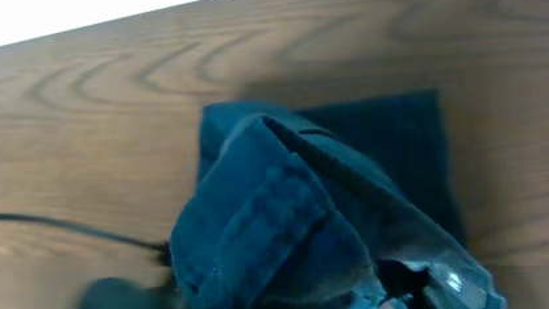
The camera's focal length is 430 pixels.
**Please report the distance between the lens and the point at x=75, y=225.**
From the lens, the point at x=75, y=225 is about 56.8 cm away.

**Does the point at x=519, y=20 sit beyond the 100 cm mark from the camera? Return a boolean.**
False

**depth of the point at x=153, y=47**
The distance from the camera to the point at x=153, y=47 is 59.4 cm.

**Compared to the point at x=190, y=292, how much farther from the lens is the point at x=525, y=272?**
Relative to the camera, the point at x=525, y=272 is deeper than the point at x=190, y=292 by 33.3 cm.

